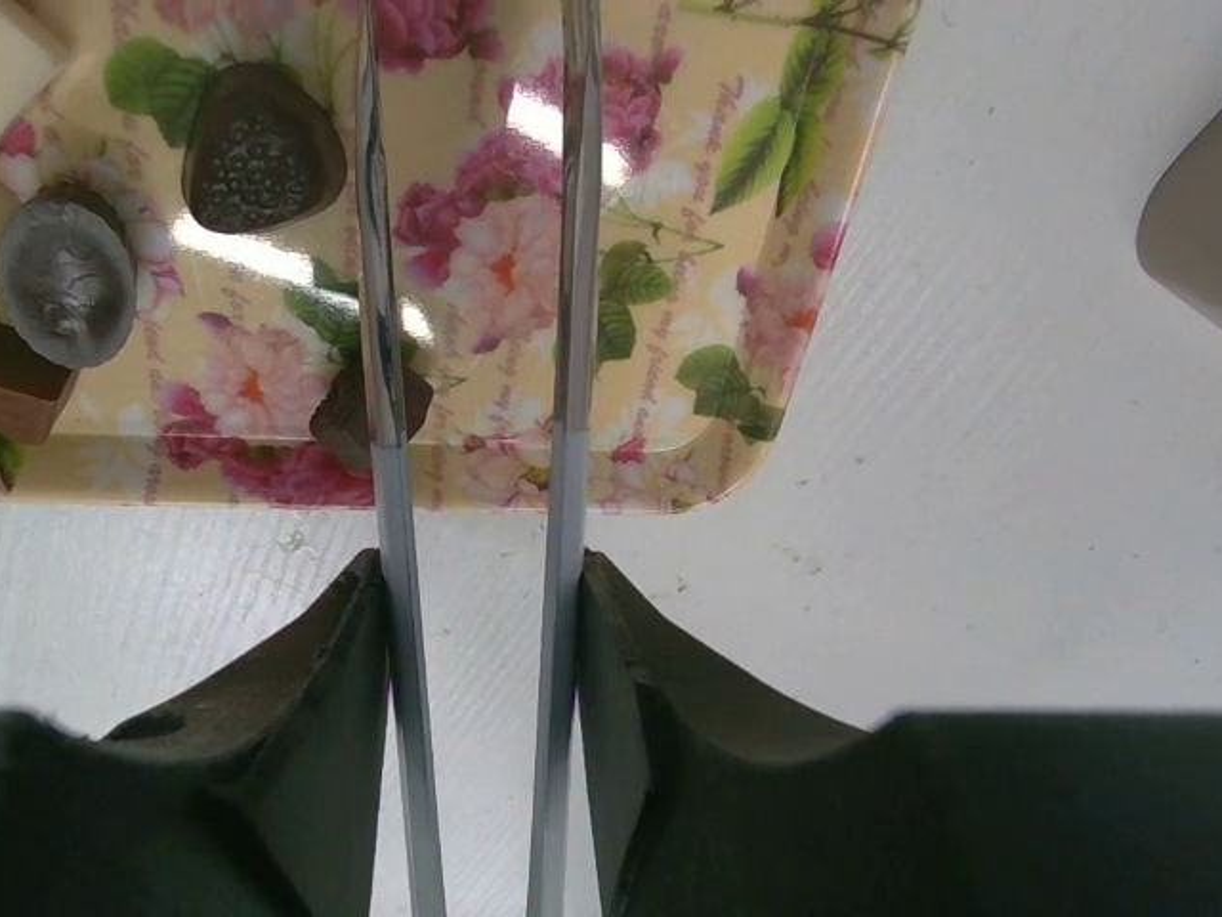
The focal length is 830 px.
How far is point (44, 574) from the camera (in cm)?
22.2
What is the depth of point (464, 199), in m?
0.175
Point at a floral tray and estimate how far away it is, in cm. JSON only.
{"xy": [743, 77], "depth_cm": 16.9}
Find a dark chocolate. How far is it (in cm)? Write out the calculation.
Location: (67, 276)
Edges: (60, 185), (73, 366)
Apparent size = √((73 − 60)² + (366 − 185)²) = 181 px
True size ≈ 3.6 cm
Distance = focal length × true size ÷ apparent size = 830 × 3.6 ÷ 181 = 16.5 cm
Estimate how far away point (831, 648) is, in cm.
27.4
